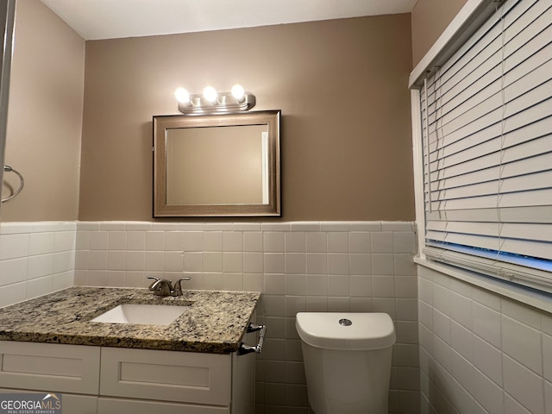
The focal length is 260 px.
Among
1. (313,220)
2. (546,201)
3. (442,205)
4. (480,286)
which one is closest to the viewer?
(546,201)

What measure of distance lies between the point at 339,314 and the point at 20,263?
1502 millimetres

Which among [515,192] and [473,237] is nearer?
[515,192]

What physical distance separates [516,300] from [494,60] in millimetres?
750

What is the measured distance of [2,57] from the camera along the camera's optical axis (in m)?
0.33

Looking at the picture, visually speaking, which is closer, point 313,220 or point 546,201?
point 546,201

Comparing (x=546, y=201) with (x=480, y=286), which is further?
(x=480, y=286)

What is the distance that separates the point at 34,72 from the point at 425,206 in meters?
2.01

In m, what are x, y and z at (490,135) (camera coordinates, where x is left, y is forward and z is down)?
(-0.71, 0.88, -0.24)

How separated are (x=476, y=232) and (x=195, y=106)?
140 cm

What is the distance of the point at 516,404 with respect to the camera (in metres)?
0.77

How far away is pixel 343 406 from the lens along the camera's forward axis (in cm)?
106

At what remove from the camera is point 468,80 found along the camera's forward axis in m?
0.98

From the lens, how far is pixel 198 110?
1.43 meters

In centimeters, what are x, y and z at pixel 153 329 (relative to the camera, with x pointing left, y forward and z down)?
(44, 94, 44)

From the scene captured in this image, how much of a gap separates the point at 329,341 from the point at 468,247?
0.65 meters

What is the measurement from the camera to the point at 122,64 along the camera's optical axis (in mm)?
1543

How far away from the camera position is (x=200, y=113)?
4.73 ft

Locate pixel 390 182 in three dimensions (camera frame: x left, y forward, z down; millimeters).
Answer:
(-593, 1366, -128)

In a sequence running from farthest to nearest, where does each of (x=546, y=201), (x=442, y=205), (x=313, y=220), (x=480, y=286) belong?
(x=313, y=220) > (x=442, y=205) > (x=480, y=286) > (x=546, y=201)

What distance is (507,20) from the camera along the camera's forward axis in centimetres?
80

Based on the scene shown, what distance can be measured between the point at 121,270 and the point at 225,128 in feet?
3.19

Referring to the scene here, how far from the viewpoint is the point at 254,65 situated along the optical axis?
1.46 metres
